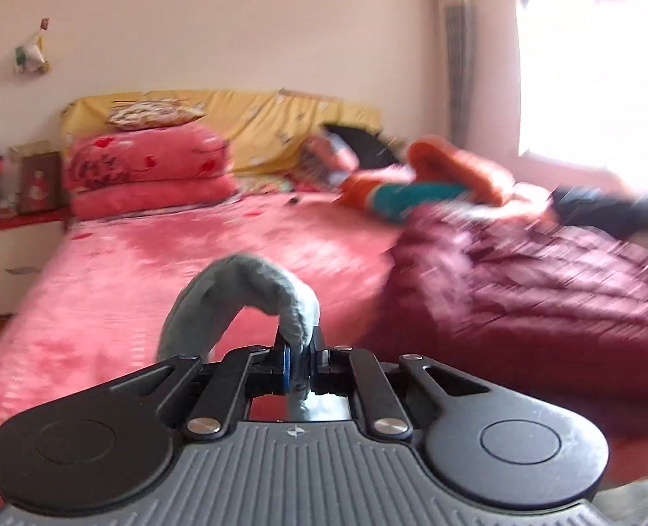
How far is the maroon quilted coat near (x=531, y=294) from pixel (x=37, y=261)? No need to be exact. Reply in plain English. The actual distance between the maroon quilted coat near (x=531, y=294) and pixel (x=37, y=261) is close to 1481 millimetres.
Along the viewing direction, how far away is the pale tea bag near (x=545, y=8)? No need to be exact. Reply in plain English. No pale tea bag in view, so I can't say.
